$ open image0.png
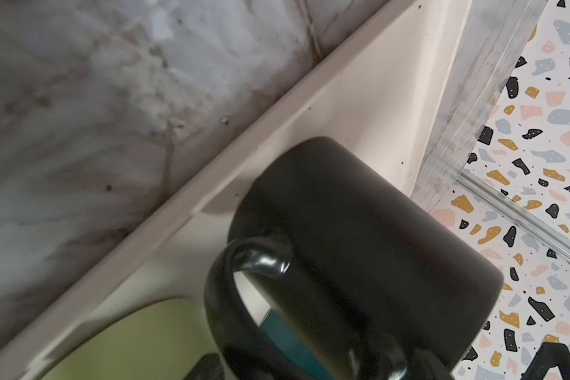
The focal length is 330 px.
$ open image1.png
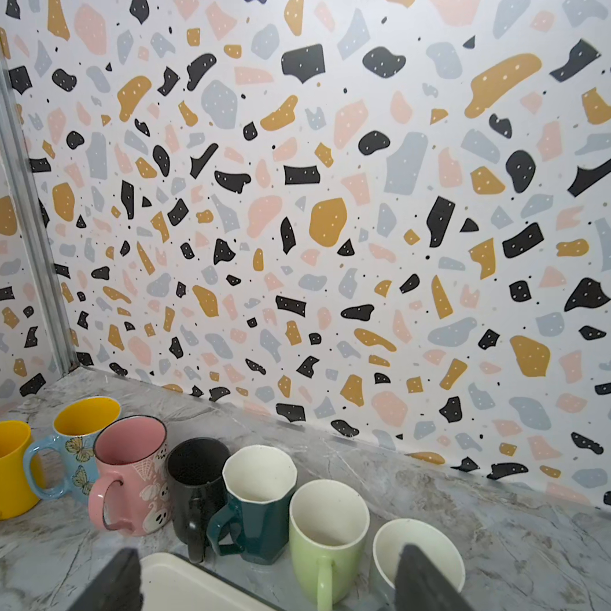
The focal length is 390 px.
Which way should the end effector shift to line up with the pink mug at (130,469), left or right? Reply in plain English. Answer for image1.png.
Relative to the end effector, the pink mug at (130,469) falls on the left.
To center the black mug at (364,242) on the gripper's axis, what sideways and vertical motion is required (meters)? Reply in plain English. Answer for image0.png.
To face the black mug at (364,242) head-on, the hand should translate 0.018 metres right and 0.015 metres up.
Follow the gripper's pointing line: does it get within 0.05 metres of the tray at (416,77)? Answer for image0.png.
No
